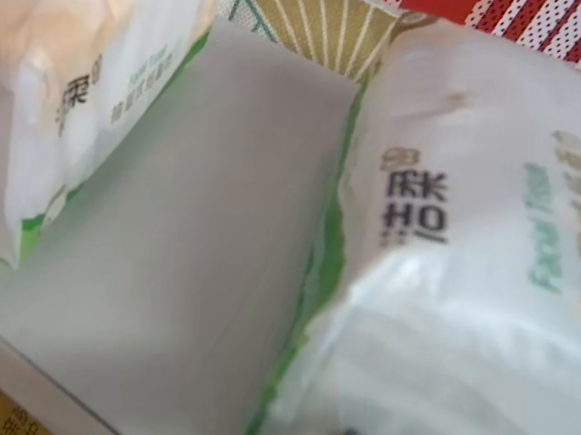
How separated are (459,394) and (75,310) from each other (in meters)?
0.078

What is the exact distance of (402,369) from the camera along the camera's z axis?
9.7 cm

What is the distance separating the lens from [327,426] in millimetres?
106

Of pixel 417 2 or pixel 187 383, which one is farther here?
pixel 417 2

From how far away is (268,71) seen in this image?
0.832ft

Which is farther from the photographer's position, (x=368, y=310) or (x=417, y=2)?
(x=417, y=2)

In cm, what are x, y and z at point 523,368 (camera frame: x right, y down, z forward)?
(3.0, 1.9, 9.4)

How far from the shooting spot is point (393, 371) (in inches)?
3.83

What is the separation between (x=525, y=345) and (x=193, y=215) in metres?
0.096

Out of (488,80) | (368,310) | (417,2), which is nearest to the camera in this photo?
(368,310)

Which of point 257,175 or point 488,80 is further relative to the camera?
point 257,175

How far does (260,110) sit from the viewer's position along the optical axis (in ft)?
0.739

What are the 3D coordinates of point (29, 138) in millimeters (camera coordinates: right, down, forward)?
(-50, -14, 101)

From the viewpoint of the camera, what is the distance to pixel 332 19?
28.7 cm

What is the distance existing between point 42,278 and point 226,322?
0.150ft

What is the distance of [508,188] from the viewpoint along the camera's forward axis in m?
0.112

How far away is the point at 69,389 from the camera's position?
11.4 cm

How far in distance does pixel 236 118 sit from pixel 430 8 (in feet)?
1.049

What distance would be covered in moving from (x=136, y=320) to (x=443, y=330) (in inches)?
2.72

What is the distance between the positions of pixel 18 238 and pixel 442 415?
8.2 cm

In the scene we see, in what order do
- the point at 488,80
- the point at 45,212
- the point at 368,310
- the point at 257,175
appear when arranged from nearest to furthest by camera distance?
the point at 368,310, the point at 45,212, the point at 488,80, the point at 257,175

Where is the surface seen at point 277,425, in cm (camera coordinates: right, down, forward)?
(-0.4, 3.4, 10.9)

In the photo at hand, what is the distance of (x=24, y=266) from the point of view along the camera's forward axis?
0.422 ft
